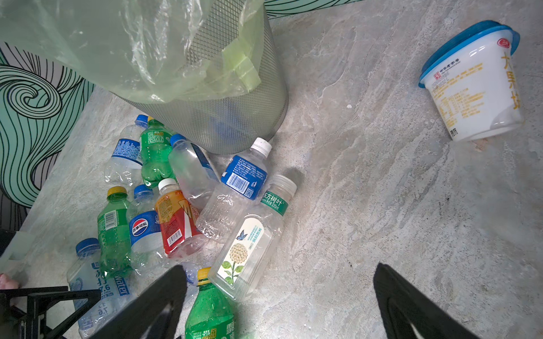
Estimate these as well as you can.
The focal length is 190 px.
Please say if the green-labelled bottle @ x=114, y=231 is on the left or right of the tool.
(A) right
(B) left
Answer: (B) left
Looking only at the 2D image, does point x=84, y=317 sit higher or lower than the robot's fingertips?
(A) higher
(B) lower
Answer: (B) lower
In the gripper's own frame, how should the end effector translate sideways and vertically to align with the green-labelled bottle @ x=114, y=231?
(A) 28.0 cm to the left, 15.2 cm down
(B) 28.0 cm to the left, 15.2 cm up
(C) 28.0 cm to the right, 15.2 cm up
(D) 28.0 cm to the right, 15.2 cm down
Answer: (A) 28.0 cm to the left, 15.2 cm down
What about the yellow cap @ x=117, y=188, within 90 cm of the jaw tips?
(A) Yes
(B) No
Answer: (A) Yes
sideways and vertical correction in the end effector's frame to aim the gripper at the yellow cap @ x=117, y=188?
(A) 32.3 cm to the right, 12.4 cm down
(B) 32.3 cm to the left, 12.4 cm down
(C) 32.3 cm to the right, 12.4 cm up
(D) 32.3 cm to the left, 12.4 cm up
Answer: (B) 32.3 cm to the left, 12.4 cm down
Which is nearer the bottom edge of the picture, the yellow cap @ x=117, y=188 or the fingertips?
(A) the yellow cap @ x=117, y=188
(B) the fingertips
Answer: (B) the fingertips
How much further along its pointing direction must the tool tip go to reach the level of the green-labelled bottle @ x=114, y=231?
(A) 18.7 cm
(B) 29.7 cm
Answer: (A) 18.7 cm
